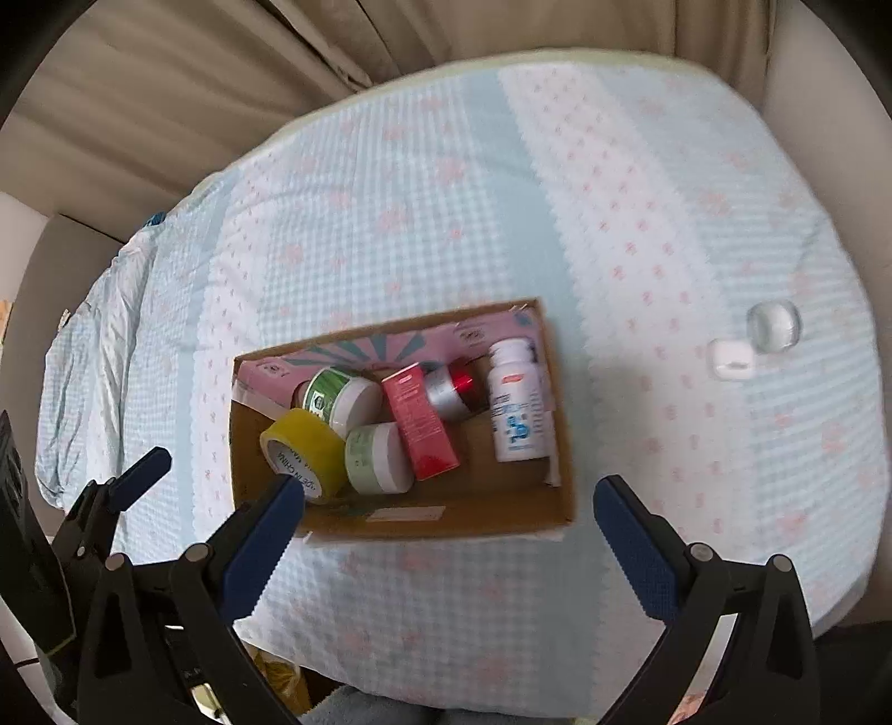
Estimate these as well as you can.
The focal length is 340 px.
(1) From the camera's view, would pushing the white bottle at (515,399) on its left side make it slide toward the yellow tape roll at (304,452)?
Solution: no
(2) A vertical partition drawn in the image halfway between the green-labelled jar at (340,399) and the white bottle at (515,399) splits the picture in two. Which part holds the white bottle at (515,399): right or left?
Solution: right
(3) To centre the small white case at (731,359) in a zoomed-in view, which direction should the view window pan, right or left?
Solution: right
